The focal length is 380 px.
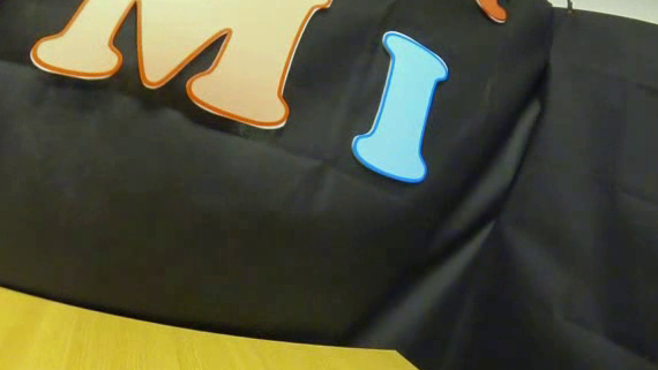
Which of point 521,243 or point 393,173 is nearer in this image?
point 393,173

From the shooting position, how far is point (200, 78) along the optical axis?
1.413ft

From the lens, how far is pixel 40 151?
341 mm

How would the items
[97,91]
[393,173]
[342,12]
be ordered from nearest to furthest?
1. [97,91]
2. [342,12]
3. [393,173]

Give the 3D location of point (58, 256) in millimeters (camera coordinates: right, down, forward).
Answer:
(-341, 88, 368)

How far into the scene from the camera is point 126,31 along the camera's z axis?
0.369 meters

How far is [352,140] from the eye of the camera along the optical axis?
22.25 inches

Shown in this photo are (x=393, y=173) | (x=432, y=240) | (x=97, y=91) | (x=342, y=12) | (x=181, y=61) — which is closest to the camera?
(x=97, y=91)

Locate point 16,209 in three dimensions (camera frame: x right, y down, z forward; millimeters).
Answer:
(-375, 13, 330)

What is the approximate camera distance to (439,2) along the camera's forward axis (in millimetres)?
635

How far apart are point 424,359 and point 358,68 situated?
708mm

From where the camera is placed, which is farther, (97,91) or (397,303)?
(397,303)

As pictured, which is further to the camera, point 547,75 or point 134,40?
point 547,75

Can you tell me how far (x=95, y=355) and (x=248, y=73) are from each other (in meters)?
0.444

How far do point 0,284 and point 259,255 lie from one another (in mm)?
377

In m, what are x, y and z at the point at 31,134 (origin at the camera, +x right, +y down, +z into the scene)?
(-0.343, -0.088, 0.330)

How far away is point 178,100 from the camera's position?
423 mm

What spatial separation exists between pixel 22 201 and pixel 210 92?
11.12 inches

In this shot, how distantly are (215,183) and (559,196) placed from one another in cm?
75.5

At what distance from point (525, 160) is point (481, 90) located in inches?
10.10

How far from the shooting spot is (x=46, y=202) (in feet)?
1.158

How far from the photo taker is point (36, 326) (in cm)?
30.9

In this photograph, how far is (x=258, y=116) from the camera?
1.576 ft
